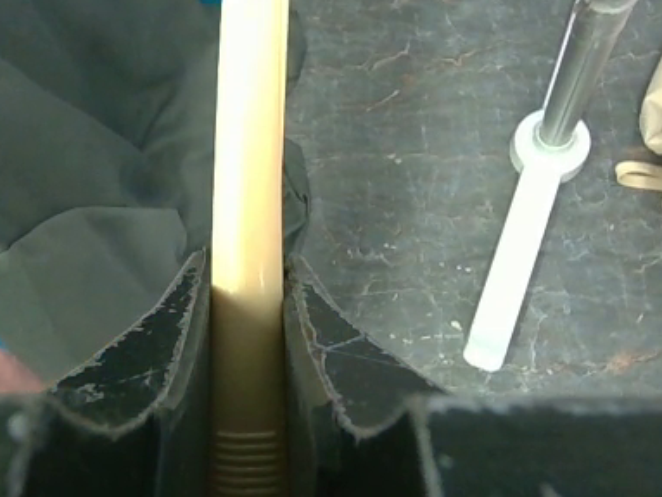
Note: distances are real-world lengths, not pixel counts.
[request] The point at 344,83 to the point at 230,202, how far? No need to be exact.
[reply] about 52 centimeters
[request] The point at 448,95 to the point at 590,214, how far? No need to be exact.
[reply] about 15 centimeters
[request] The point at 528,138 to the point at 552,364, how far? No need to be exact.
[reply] about 18 centimeters
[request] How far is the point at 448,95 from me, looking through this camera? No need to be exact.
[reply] about 60 centimeters
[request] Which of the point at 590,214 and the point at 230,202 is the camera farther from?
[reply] the point at 590,214
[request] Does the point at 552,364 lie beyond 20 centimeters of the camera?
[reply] yes
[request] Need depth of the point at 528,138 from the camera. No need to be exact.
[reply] about 55 centimeters
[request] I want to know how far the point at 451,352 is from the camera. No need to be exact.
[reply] about 55 centimeters
